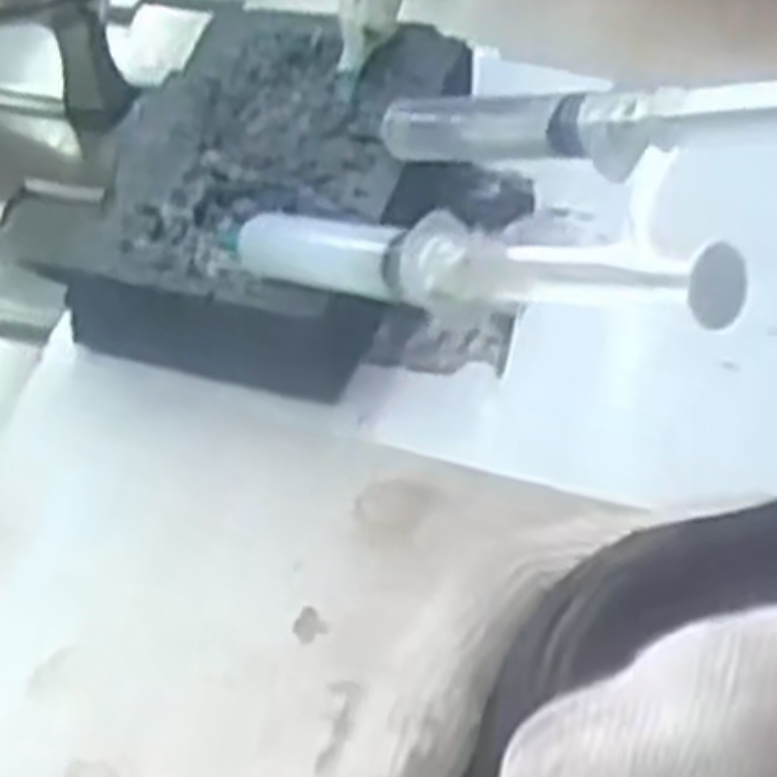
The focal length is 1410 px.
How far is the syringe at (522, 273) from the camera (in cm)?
31.6
